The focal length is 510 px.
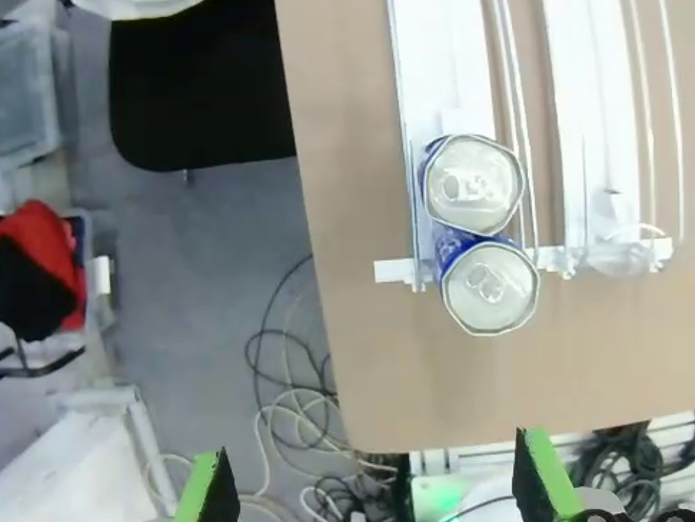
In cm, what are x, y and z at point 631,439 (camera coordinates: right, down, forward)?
(34.2, 20.9, 53.0)

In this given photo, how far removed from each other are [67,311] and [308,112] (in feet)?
3.835

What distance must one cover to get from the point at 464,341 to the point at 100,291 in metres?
1.214

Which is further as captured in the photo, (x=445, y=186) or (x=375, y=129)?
(x=375, y=129)

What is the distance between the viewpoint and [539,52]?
0.358 metres

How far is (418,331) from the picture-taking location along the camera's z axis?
1.368 feet

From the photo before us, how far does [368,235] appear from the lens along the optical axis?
40.5 cm

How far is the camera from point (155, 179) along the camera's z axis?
1.379 m

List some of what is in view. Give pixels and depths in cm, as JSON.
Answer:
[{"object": "floor", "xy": [250, 355], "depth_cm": 144.6}]

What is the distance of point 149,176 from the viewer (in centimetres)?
137.9

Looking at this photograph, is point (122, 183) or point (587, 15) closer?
point (587, 15)

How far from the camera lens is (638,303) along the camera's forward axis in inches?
15.36

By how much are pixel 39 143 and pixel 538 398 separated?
1375 mm

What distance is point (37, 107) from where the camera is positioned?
1.200 meters

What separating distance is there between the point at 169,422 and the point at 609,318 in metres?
1.465

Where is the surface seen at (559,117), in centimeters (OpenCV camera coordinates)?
(16.0, -11.2, 36.3)

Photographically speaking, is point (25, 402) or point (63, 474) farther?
point (25, 402)

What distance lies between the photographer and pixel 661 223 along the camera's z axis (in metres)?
0.374
